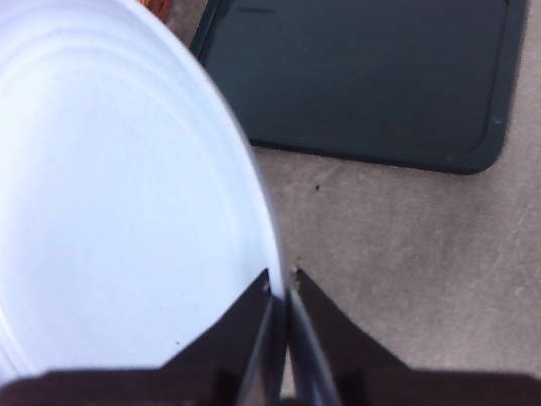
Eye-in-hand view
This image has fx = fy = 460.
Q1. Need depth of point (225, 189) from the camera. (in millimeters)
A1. 145 mm

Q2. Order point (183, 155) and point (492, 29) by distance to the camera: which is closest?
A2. point (183, 155)

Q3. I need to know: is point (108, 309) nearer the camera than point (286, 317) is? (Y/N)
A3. N

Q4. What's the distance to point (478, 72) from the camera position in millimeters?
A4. 324 mm

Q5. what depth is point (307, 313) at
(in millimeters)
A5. 101 mm

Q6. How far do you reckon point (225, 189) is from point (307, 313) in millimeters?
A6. 57 mm

